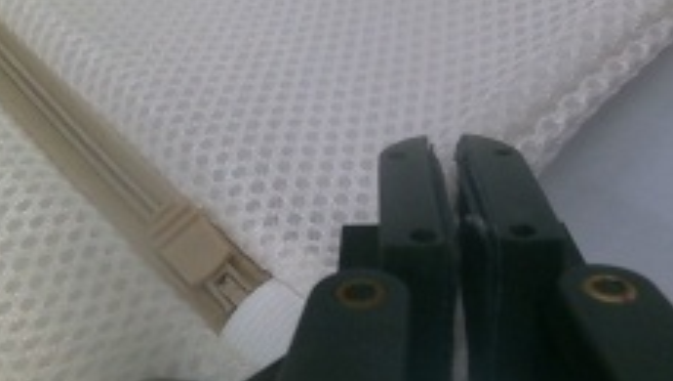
Relative to the camera, pixel (39, 7) sits at a depth of 7.5in.
Relative to the camera, pixel (4, 291) sits at a depth of 5.4in.
Relative to the camera, pixel (39, 256) sits at a depth of 5.6in.
Relative to the camera, pixel (194, 68) sits at a depth of 6.9in.
Relative to the camera, pixel (425, 203) sits at a depth of 3.4in.
Relative to the camera, pixel (133, 312) sits at a depth of 5.1in.
Pixel (103, 7) appears at a camera distance of 7.5in.
The straight-line distance between pixel (103, 7) and pixel (4, 291) is 3.7in.
